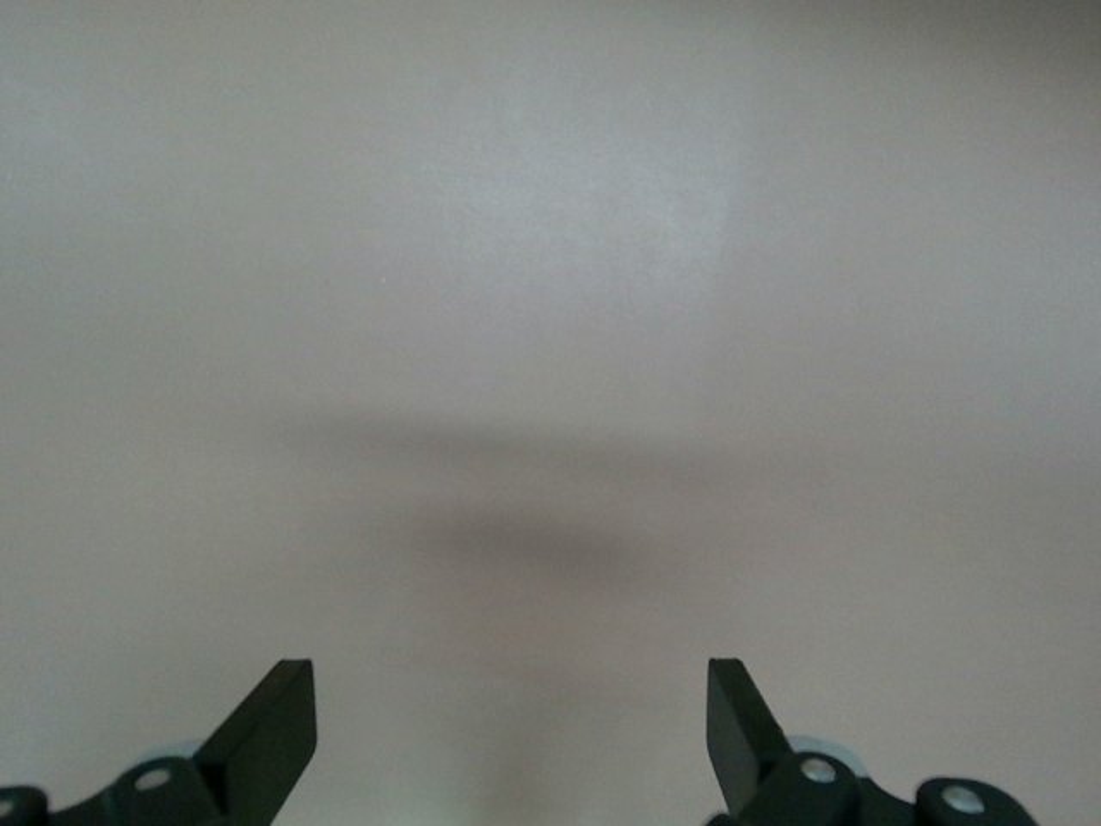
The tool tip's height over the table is 37 centimetres.
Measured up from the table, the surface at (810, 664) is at 0 centimetres.
